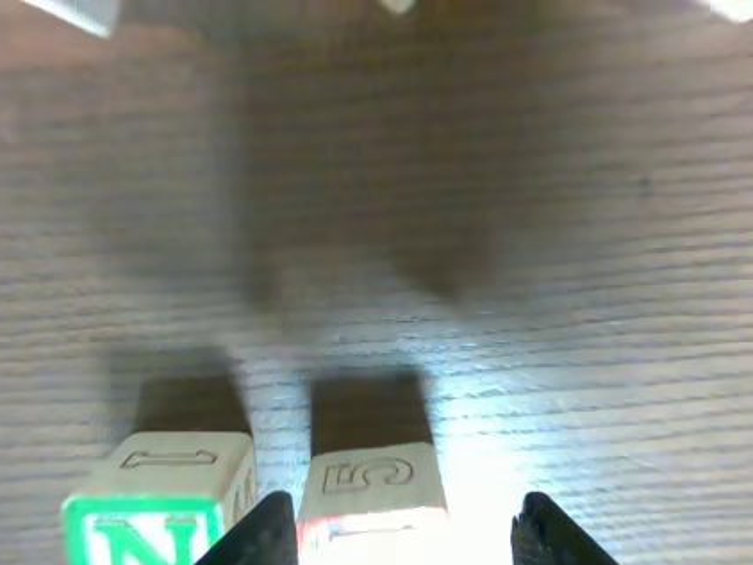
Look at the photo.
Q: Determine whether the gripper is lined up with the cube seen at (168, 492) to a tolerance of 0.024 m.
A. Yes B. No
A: B
